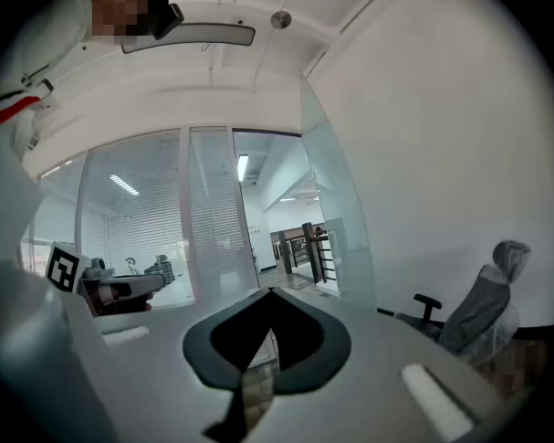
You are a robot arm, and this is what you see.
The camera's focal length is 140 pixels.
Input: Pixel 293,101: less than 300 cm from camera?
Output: yes
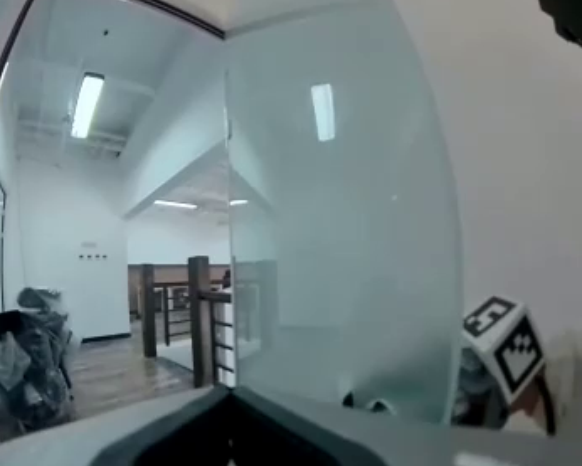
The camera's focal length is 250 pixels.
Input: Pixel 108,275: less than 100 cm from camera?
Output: no
